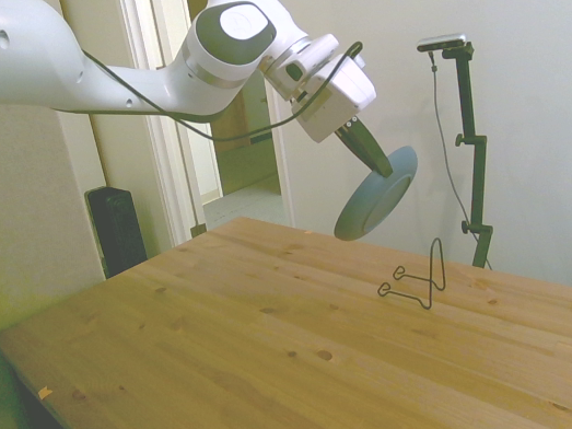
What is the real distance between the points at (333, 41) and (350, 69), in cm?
4.6
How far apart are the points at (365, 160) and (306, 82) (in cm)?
14.9
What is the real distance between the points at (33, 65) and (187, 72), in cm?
18.8
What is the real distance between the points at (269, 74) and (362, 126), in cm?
14.9
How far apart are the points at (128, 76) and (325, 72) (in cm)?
25.0
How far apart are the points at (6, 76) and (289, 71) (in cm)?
30.9
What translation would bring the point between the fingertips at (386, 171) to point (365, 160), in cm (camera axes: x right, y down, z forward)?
-3.0, -1.6, 0.0
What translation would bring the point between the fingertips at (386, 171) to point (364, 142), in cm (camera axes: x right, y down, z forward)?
-3.5, -4.0, -2.1
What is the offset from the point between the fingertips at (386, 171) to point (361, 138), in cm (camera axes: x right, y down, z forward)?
-4.0, -4.6, -2.3
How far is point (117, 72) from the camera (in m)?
0.541
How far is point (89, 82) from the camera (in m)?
0.473
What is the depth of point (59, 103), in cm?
45.6
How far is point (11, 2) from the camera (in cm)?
38.0
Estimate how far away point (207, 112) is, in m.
0.599
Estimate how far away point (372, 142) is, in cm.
61.5
